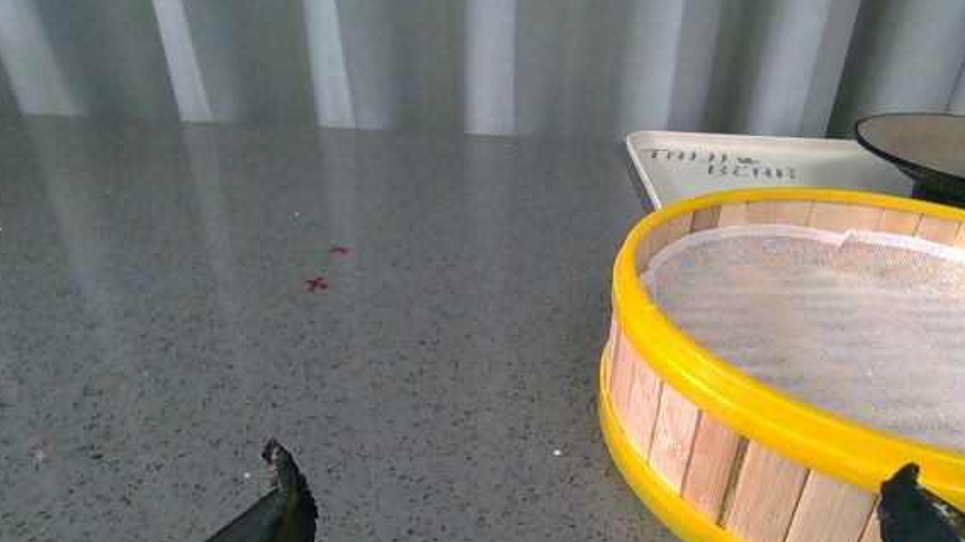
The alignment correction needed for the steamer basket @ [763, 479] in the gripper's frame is 58 mm to the right and 58 mm down.
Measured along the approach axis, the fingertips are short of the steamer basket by 73 mm.
